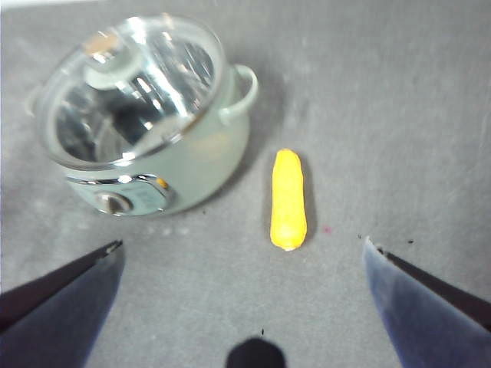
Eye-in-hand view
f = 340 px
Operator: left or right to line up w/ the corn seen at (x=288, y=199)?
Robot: right
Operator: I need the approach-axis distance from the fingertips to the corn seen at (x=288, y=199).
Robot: 25.9 cm
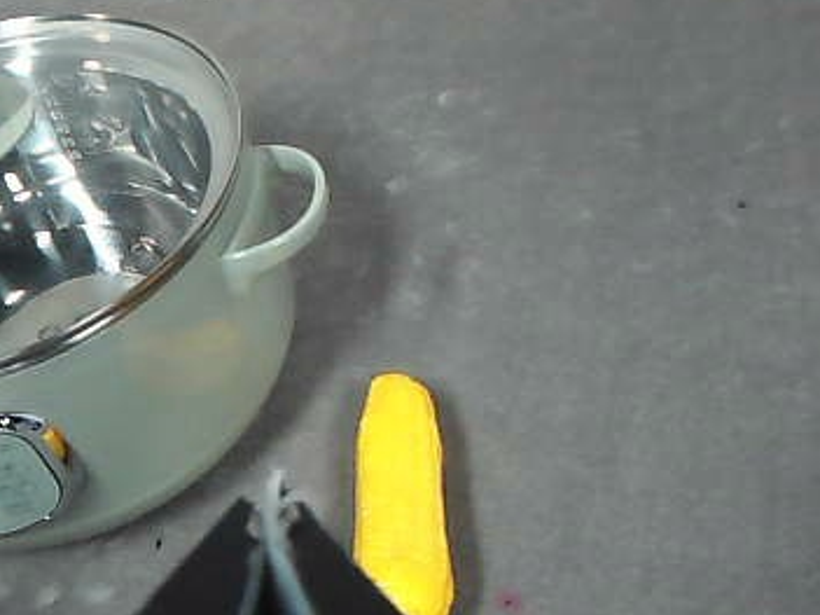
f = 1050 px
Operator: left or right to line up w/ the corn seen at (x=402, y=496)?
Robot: right
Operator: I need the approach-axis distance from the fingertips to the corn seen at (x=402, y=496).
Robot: 27.4 cm
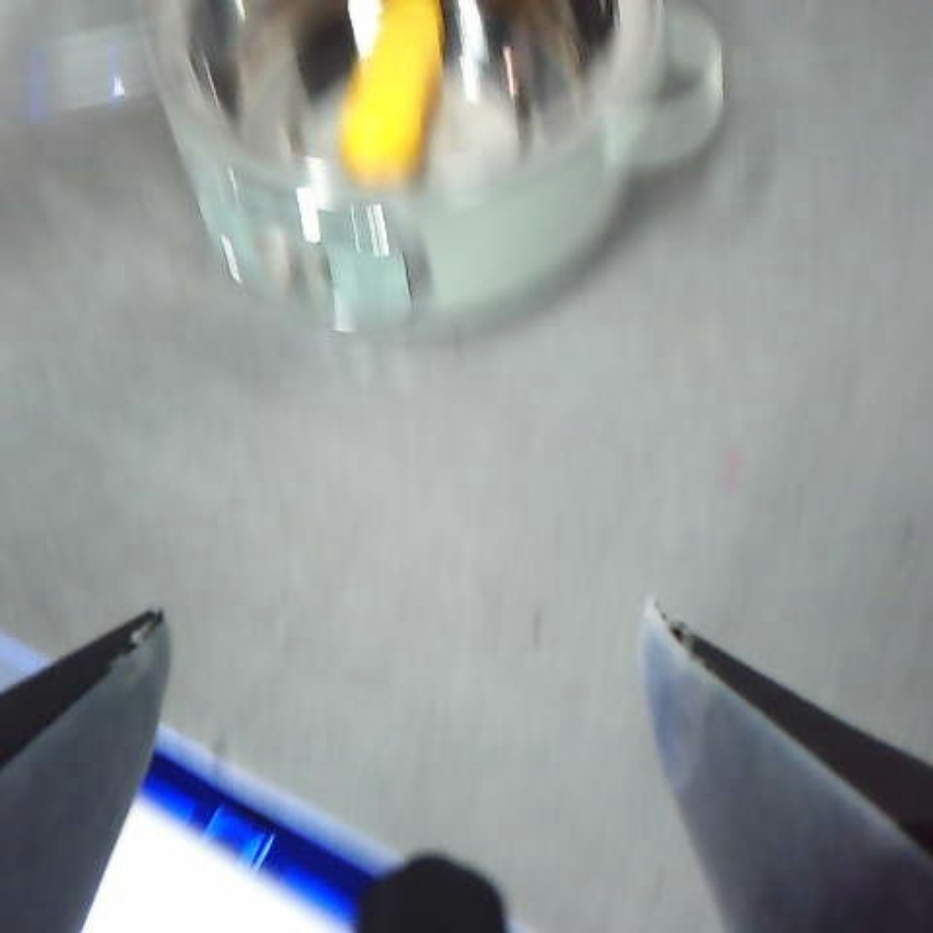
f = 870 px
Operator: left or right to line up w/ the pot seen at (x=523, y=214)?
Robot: right
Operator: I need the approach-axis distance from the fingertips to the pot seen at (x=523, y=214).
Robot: 29.8 cm
